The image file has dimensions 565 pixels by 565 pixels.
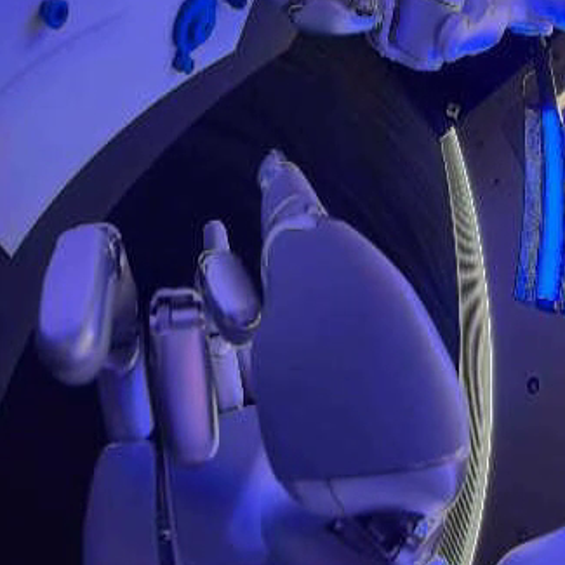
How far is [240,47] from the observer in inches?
13.37

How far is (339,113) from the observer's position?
1.21m

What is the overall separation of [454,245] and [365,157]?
41.36 inches

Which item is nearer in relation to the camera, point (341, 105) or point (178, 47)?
point (178, 47)

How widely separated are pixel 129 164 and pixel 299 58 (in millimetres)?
1400

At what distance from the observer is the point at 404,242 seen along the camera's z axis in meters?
1.19

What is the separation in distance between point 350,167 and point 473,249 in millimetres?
1210

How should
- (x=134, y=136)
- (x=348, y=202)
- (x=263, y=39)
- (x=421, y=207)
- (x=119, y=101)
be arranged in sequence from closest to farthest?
(x=119, y=101)
(x=134, y=136)
(x=263, y=39)
(x=348, y=202)
(x=421, y=207)

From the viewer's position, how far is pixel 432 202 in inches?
60.96

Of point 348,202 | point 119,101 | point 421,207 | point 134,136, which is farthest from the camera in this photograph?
point 421,207

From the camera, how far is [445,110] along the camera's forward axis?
211.1 cm

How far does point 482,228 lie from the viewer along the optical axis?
1.45m

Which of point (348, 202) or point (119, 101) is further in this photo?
point (348, 202)

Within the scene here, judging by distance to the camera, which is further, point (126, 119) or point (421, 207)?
point (421, 207)

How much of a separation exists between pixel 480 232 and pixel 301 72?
163.1cm

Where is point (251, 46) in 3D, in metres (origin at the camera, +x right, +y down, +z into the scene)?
(-0.063, -0.380, 0.375)

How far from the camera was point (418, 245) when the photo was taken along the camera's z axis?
1.26 meters

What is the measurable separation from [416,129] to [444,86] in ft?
2.84

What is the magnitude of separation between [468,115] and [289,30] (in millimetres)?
2797

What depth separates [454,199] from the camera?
1.79m

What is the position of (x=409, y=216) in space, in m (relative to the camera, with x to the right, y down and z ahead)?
(0.778, -0.317, 1.293)

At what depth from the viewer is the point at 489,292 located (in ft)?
4.05

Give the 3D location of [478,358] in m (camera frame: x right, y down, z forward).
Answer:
(1.219, 0.399, 1.138)
